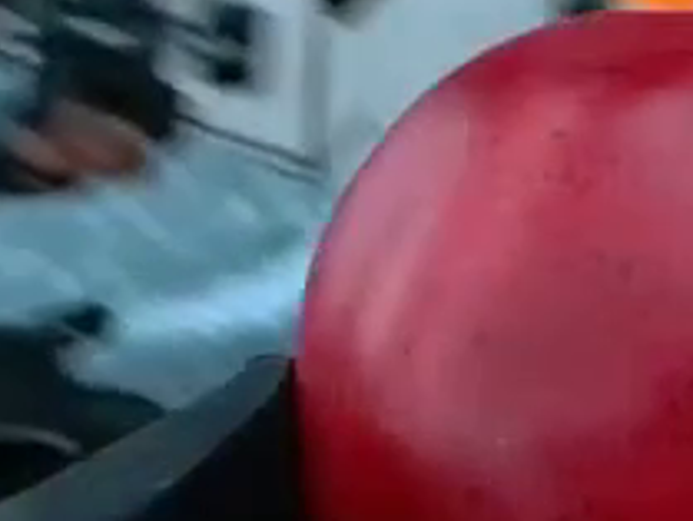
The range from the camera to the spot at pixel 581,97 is 3.4 in.
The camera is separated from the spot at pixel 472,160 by 3.5 in.
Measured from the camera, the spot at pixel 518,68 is 3.6 in away.
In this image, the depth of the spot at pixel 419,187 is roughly 3.6 in.
